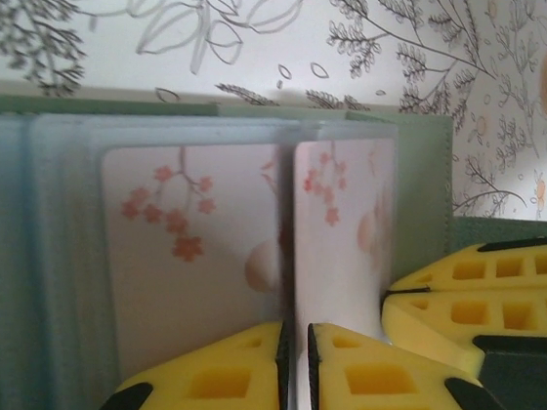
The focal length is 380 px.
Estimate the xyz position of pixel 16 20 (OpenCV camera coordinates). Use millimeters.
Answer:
(-45, -33, 68)

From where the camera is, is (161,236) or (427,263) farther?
(427,263)

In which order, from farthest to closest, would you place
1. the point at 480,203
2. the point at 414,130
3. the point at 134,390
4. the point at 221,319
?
the point at 480,203, the point at 414,130, the point at 221,319, the point at 134,390

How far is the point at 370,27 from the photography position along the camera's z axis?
0.405ft

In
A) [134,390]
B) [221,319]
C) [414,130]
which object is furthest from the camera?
[414,130]

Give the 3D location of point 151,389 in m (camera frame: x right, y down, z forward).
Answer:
(-0.020, 0.031, 0.064)

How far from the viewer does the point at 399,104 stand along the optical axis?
0.447 feet

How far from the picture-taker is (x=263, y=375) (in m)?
0.067

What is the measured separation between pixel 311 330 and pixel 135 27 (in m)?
0.076

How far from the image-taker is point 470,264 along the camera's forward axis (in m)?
0.127

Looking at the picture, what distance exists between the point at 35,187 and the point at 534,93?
250 millimetres

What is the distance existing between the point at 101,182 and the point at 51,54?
27 millimetres

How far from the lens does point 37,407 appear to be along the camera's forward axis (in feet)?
0.222

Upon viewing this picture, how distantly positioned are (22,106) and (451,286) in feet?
0.400

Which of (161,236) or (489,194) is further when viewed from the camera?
(489,194)

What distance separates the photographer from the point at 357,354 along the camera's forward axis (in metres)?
0.073

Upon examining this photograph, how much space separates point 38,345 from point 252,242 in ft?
0.145

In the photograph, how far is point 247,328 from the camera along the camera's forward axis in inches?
3.57

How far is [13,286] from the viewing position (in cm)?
6.4

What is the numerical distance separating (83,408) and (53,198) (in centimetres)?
3.9

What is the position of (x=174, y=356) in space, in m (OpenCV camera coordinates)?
(-0.021, 0.032, 0.081)

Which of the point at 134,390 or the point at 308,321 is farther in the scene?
the point at 308,321

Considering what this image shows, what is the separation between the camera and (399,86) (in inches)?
5.32
